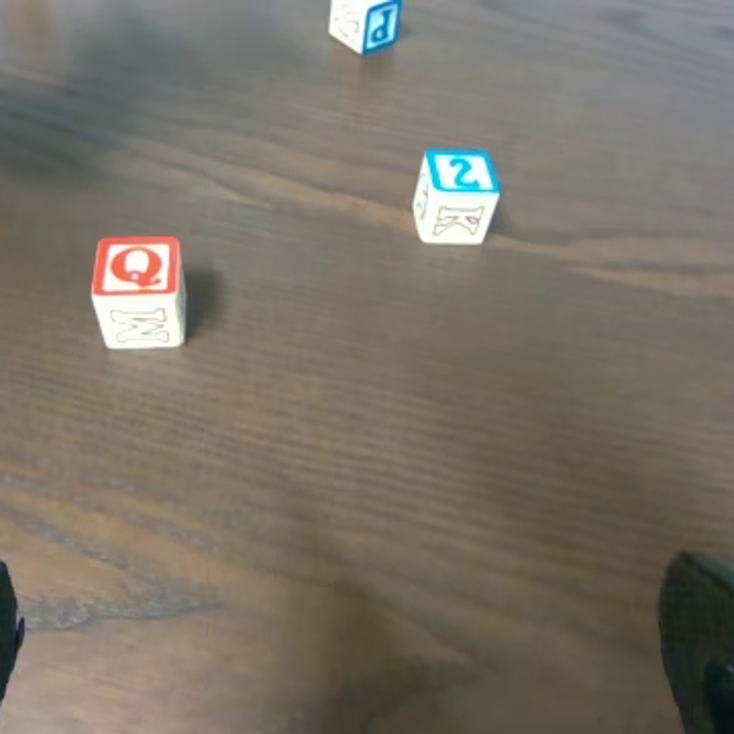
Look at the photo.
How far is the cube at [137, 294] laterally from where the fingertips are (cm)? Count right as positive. -6.8
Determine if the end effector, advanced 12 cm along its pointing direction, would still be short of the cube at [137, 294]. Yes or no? Yes.
